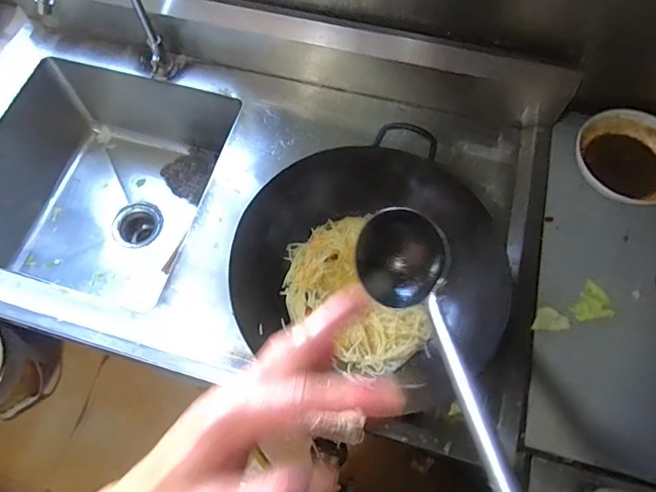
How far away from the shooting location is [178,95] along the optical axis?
1.200 meters

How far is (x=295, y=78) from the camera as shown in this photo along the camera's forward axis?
38.83 inches

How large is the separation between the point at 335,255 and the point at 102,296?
2.495ft

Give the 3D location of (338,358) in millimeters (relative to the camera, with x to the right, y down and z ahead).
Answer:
(14, 166, 714)

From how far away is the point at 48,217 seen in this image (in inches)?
44.70

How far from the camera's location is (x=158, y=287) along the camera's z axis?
1310 mm

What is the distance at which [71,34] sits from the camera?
3.155 ft

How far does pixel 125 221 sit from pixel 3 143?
296 millimetres

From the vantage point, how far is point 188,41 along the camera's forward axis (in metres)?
0.981

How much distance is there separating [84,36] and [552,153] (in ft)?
3.160

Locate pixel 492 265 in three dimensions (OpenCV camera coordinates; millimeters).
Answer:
(229, 26, 683)

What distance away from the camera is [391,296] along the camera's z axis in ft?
1.986

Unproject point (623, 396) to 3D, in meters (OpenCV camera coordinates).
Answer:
(0.451, 0.230, 0.764)

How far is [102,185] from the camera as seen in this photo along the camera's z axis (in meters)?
1.194

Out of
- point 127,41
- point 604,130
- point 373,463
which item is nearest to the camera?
point 604,130

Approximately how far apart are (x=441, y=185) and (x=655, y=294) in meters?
0.382

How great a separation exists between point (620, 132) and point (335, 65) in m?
0.543

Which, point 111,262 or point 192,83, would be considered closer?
point 192,83

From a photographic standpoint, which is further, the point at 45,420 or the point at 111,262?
the point at 45,420

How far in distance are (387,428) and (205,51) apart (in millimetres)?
805

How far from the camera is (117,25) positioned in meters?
0.984

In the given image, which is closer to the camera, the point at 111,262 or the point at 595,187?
the point at 595,187

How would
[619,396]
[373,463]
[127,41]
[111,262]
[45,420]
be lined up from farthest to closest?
[45,420], [373,463], [111,262], [127,41], [619,396]
